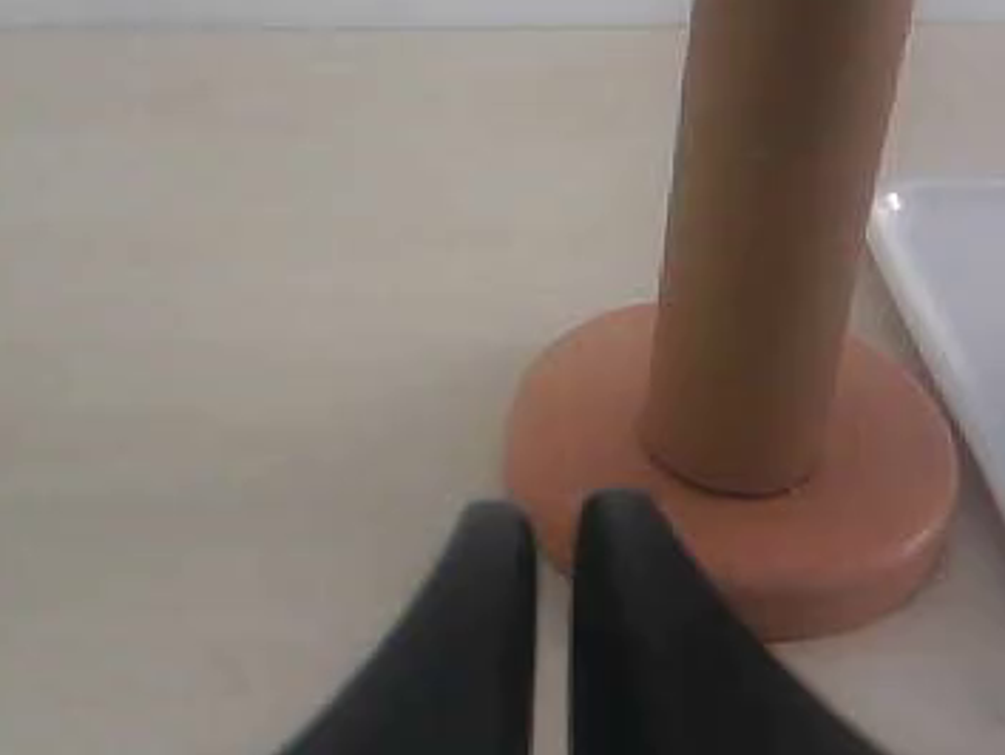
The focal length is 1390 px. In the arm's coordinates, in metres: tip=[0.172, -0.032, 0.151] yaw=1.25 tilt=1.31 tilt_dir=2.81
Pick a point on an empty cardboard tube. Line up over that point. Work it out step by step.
Empty cardboard tube: at (787, 97)
Where the gripper would land: below the image
Error right in the image ≈ 0.050 m
Error up in the image ≈ 0.191 m
Image right, in the arm's axes = (cos(yaw), sin(yaw)) = (cos(1.25), sin(1.25)) = (0.315, 0.949)
Image up, in the arm's axes = (-sin(yaw), cos(yaw)) = (-0.949, 0.315)
Move = error right × image right + error up × image up = 0.050 × (0.315, 0.949) + 0.191 × (-0.949, 0.315) = (-0.166, 0.108) m
New position = tip + move = (0.172, -0.032) + (-0.166, 0.108) = (0.006, 0.076) m
Length of the move = √((-0.166)² + 0.108²) = 0.198 m
Lined up to begin with (within 0.02 m)? 0.198 ≥ 0.02, so no
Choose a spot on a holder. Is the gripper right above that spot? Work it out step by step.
Holder: at (844, 526)
Where the gripper would land: below the image
Error right in the image ≈ 0.083 m
Error up in the image ≈ 0.181 m
Image right, in the arm's axes = (cos(yaw), sin(yaw)) = (cos(1.25), sin(1.25)) = (0.315, 0.949)
Image up, in the arm's axes = (-sin(yaw), cos(yaw)) = (-0.949, 0.315)
Move = error right × image right + error up × image up = 0.083 × (0.315, 0.949) + 0.181 × (-0.949, 0.315) = (-0.146, 0.136) m
New position = tip + move = (0.172, -0.032) + (-0.146, 0.136) = (0.026, 0.104) m
Length of the move = √((-0.146)² + 0.136²) = 0.200 m
Lined up (within 0.02 m)? 0.200 ≥ 0.02, so no
